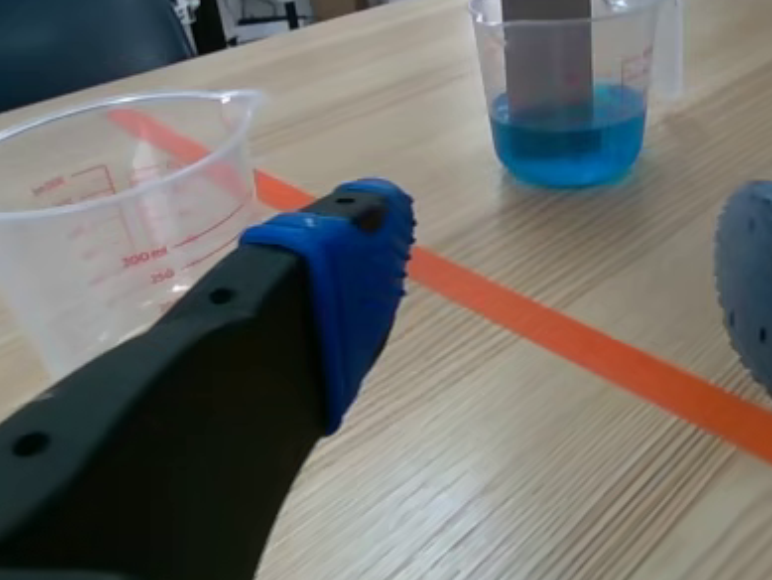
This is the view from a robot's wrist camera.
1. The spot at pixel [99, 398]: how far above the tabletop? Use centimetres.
~12.1 cm
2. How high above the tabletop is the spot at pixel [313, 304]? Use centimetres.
~10.7 cm
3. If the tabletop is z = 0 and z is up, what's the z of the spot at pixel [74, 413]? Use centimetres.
~12.1 cm
